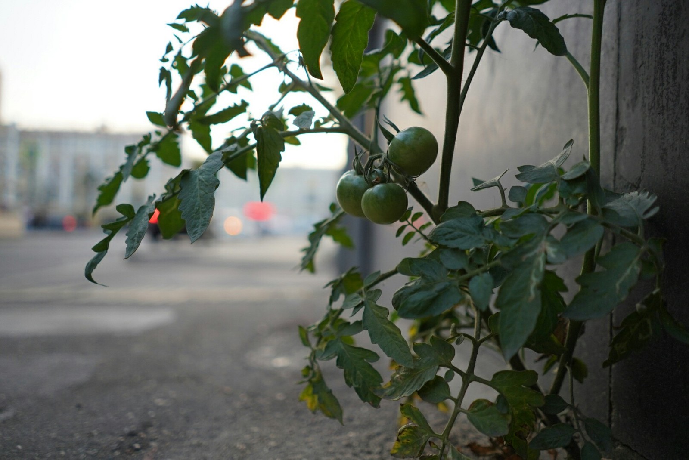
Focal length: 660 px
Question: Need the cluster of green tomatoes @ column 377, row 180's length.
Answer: roughly 83 mm

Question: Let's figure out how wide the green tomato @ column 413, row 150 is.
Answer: roughly 36 mm

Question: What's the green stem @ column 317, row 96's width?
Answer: roughly 7 mm

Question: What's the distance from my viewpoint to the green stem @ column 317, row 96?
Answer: roughly 558 mm

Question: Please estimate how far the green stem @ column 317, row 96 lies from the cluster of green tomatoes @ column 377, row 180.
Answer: roughly 112 mm

